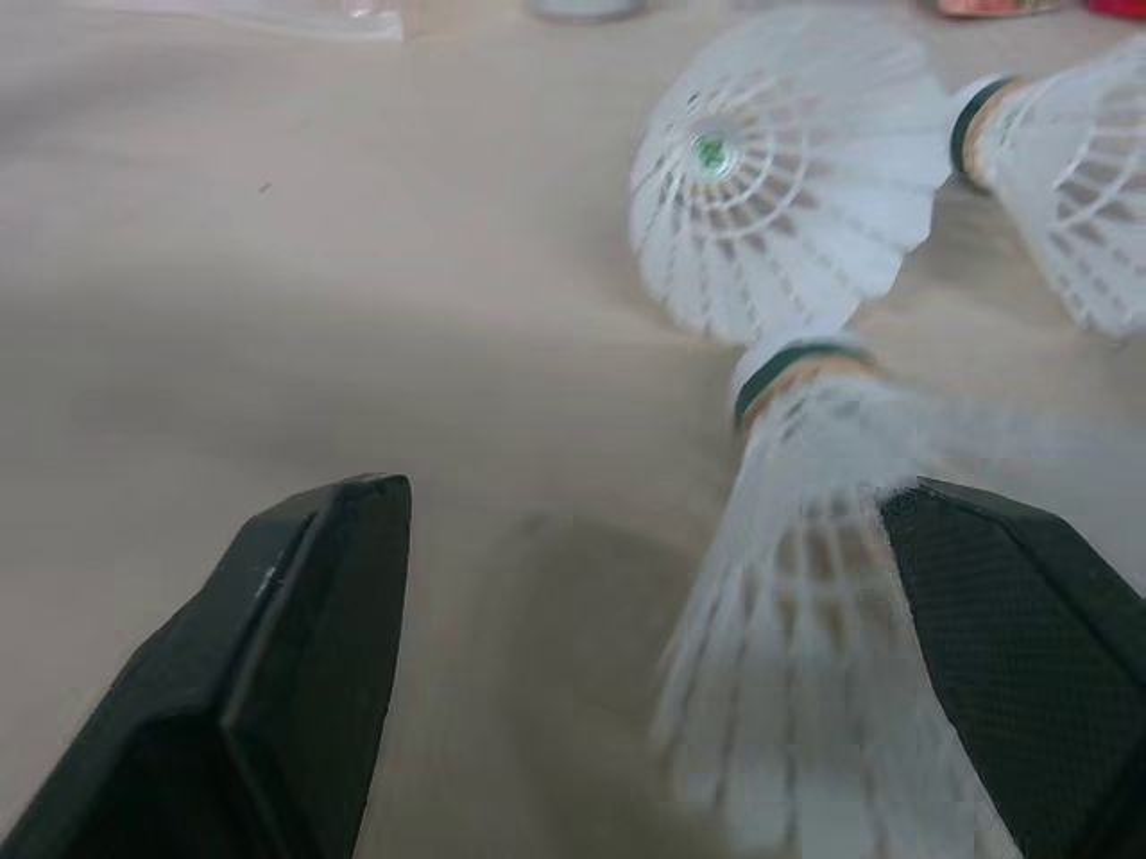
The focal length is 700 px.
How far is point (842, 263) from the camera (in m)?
0.163
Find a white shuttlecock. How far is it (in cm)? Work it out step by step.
Location: (790, 169)
Opposite edges: (632, 176), (946, 176)
Size in the image = 946 − 632 = 314 px
Physical size ≈ 7.2 cm
Depth = focal length × physical size ÷ size in the image = 700 × 7.2 ÷ 314 = 16.1 cm
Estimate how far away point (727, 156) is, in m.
0.170
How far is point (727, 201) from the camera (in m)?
0.169
